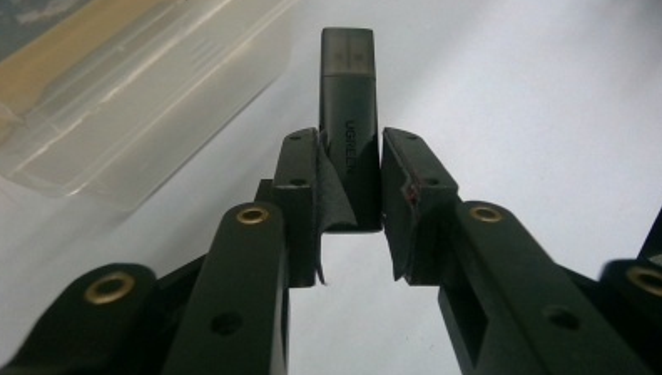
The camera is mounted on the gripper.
Question: Distance of the small dark USB stick at [350, 107] from the lens? No need to be exact.
Answer: 4 inches

Question: How far is the spot at pixel [530, 61] from me, looking through this camera? No need to be exact.
Answer: 10 inches

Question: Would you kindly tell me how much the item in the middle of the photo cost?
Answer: I'm sorry, but I can't tell its price from the photo.

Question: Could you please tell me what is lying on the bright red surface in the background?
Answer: The surface in the background is actually white or pale grey, not bright red.

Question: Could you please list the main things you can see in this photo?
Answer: USB stick, black gripper, clear plastic container

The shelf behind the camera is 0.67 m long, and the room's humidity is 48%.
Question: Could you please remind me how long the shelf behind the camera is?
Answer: 0.67 m

